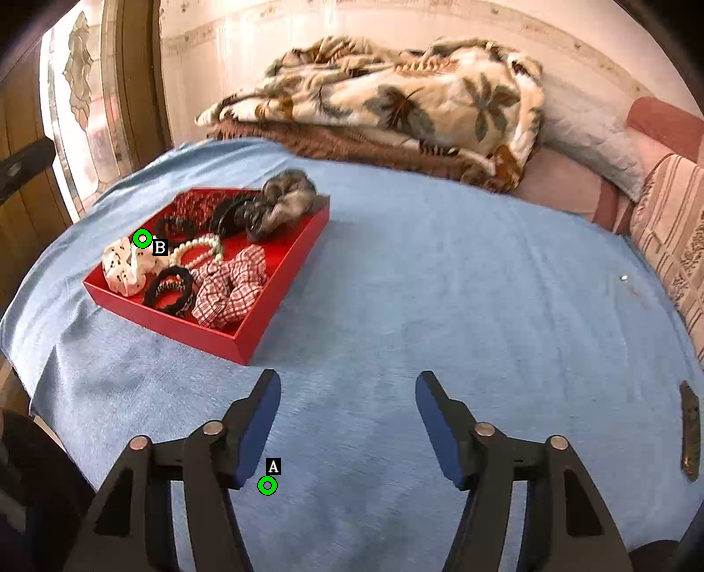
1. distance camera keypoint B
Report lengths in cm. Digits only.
26.4
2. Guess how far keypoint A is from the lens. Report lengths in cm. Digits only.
13.5
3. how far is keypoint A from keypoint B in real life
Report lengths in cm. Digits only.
31.7
